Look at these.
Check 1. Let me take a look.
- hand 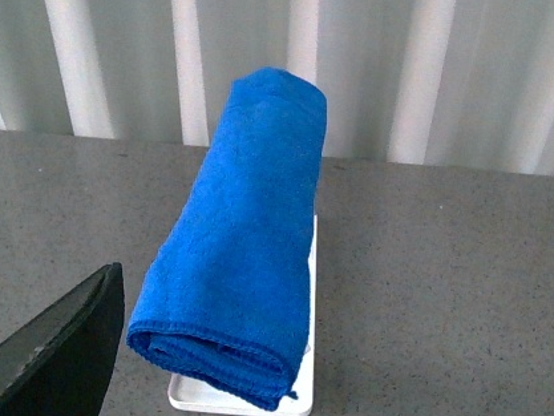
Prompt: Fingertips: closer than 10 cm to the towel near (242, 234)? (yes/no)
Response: no

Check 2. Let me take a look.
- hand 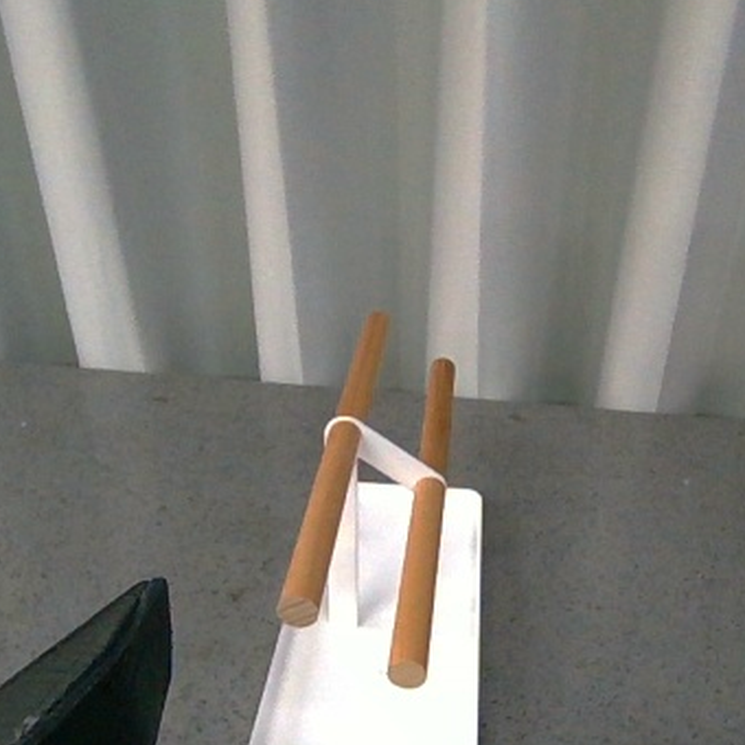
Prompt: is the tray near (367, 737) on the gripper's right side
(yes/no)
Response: no

